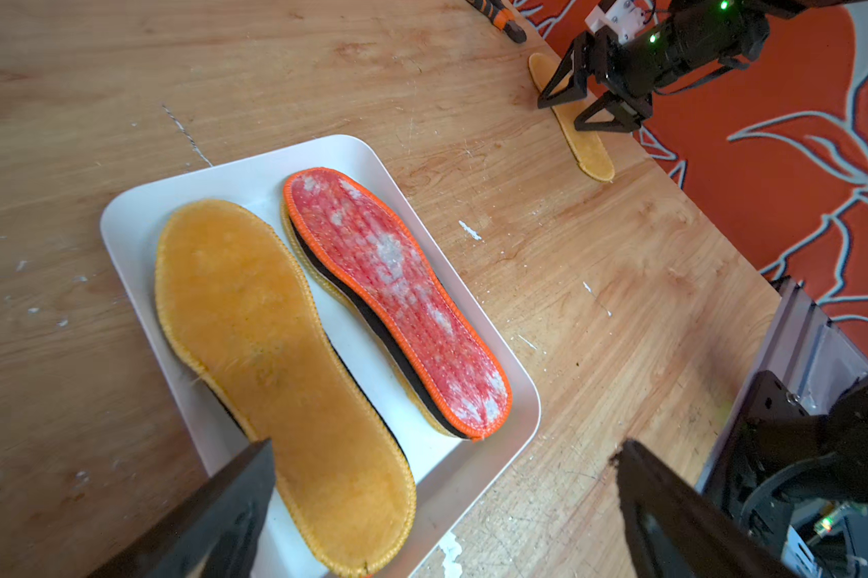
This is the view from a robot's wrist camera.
The real width of the mottled red-white insole at [355, 235] is roughly 5 cm.
Measured in 3D, the distance from the amber insole at [236, 311] to the white tray at [453, 468] is 17 cm.
The estimated length of the mottled red-white insole at [355, 235] is 24 cm.
Of the amber insole at [236, 311] and the mottled red-white insole at [355, 235], the one nearer the lens is the amber insole.
